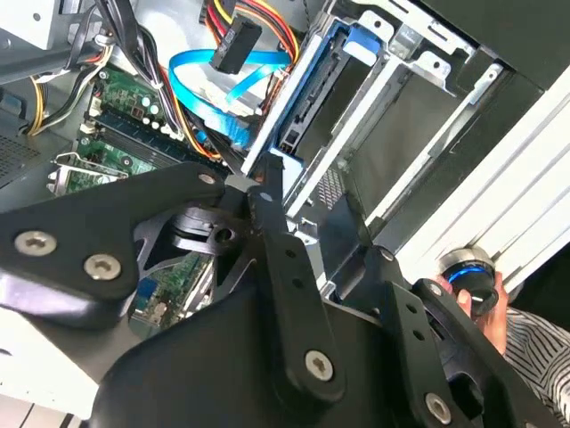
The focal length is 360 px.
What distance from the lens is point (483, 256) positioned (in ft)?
1.37

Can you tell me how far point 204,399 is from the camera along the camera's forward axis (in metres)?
0.06

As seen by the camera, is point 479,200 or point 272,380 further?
point 479,200

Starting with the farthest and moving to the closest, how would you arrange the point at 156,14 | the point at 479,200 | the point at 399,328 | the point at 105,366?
the point at 479,200, the point at 156,14, the point at 399,328, the point at 105,366

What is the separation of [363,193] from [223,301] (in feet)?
0.77

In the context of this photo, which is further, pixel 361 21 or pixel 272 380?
pixel 361 21

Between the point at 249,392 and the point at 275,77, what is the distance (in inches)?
9.47

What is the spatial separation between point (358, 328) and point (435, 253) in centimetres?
38.3

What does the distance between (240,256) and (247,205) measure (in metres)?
0.02

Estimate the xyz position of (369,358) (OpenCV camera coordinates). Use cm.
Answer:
(1.9, 3.3, 7.9)

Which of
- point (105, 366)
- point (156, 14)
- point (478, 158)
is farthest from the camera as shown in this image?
point (156, 14)

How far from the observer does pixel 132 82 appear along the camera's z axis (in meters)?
0.32

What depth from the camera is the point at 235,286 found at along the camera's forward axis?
101 millimetres

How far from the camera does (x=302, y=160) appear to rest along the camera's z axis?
20.7 cm

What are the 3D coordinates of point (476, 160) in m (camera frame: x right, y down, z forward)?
(0.100, -0.027, 0.181)

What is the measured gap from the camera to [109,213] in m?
0.08

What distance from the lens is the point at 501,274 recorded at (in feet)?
1.43

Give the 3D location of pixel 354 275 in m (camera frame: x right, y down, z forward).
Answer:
(0.025, 0.022, 0.123)

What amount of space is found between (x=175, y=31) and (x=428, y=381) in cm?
33.7

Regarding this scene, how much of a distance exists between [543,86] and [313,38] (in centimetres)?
11.1

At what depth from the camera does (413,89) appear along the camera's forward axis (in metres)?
0.29

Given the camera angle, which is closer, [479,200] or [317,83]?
[317,83]

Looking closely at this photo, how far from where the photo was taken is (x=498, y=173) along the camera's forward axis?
373mm
